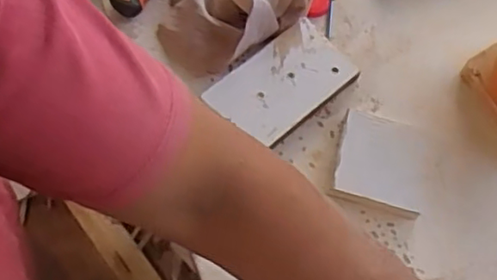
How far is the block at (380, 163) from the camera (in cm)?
55.0
